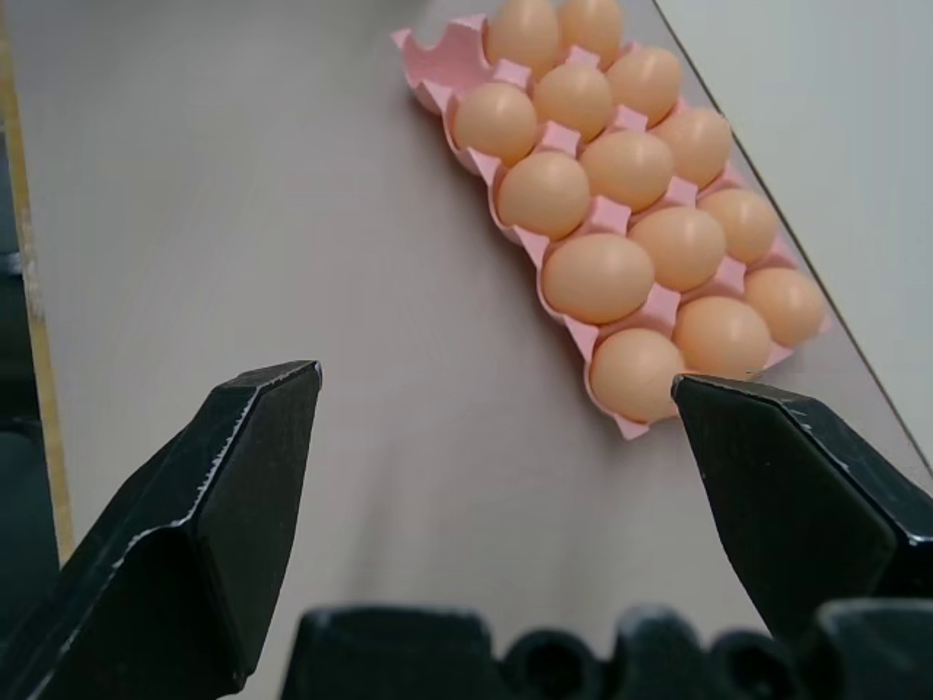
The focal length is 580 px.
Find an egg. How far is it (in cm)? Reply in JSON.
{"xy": [681, 239], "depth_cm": 25.5}
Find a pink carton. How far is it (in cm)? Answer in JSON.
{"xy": [442, 72], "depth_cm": 30.6}
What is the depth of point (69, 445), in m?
0.203
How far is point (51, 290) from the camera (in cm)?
22.2
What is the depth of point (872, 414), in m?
0.293
